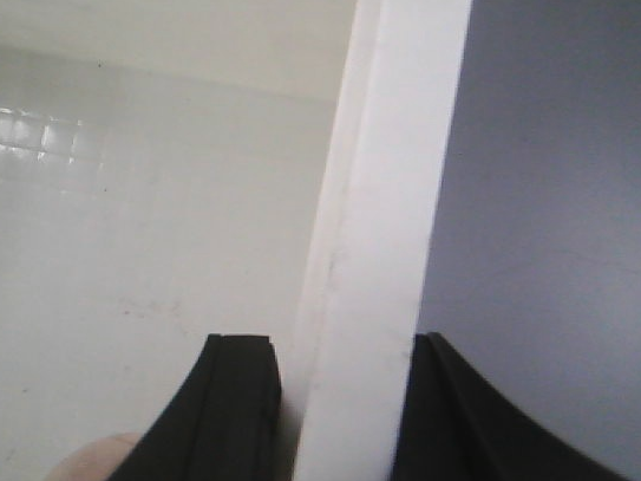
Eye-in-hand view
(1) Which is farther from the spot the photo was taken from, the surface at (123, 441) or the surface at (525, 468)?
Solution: The surface at (123, 441) sits farther back.
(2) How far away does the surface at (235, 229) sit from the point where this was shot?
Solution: Approximately 321 mm.
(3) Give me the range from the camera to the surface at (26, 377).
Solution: 316 mm, roughly.
